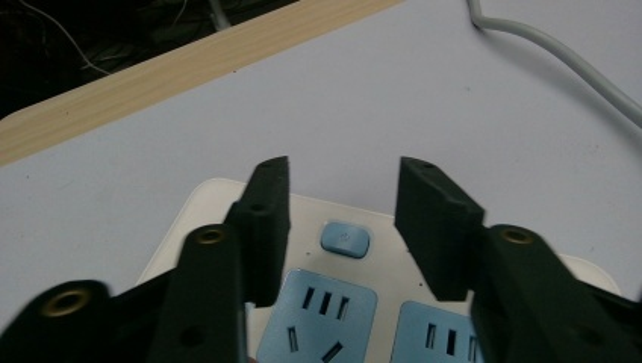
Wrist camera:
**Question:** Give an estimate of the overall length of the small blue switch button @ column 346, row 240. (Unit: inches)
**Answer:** 0.7 inches

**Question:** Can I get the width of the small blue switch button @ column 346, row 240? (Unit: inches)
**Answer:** 0.5 inches

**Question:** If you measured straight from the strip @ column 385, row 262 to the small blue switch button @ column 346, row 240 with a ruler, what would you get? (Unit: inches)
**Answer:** 0.7 inches

